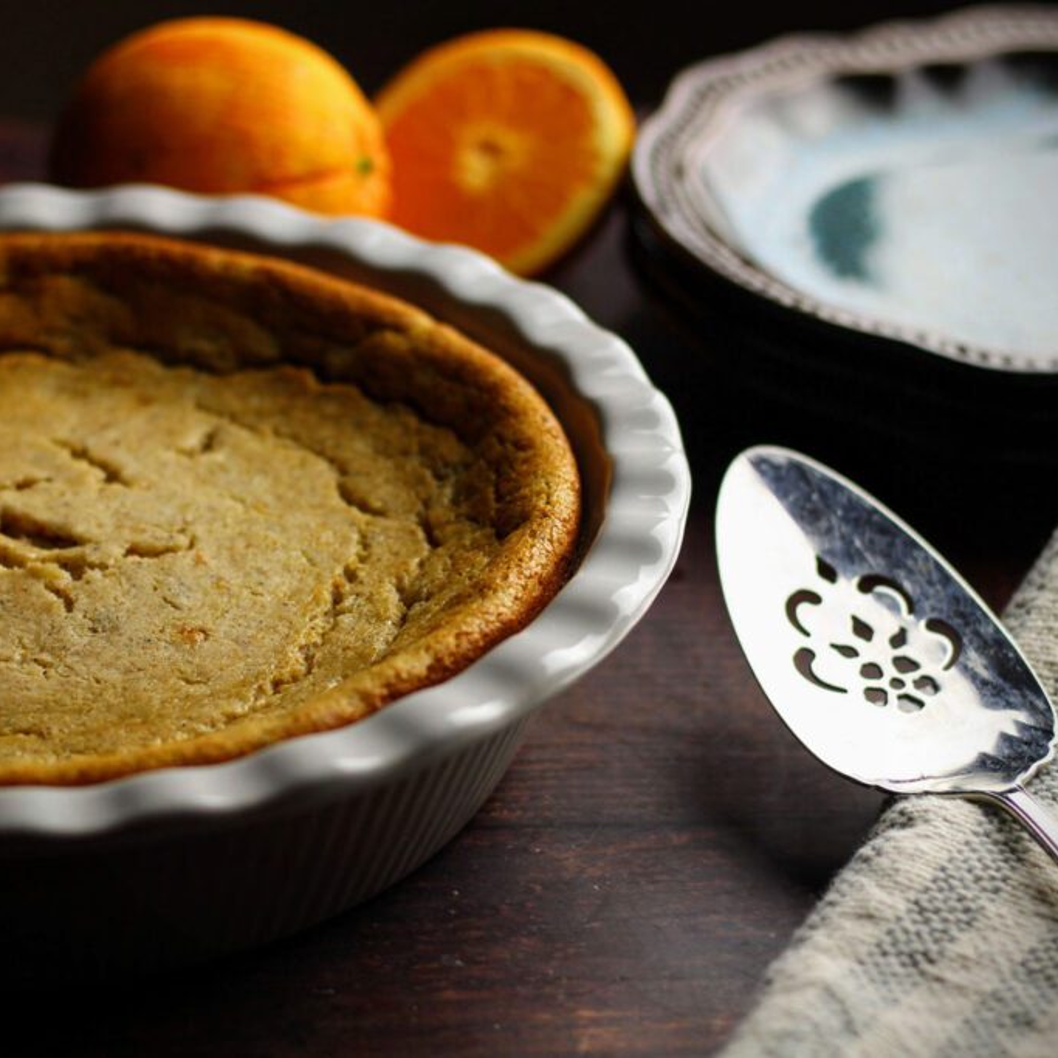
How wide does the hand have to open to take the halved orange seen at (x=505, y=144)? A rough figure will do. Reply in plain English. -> I'd estimate 6 centimeters.
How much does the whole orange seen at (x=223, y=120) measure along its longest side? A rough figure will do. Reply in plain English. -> Looks like 8 centimeters.
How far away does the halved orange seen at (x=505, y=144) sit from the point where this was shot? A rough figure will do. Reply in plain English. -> 65 centimeters from the camera.
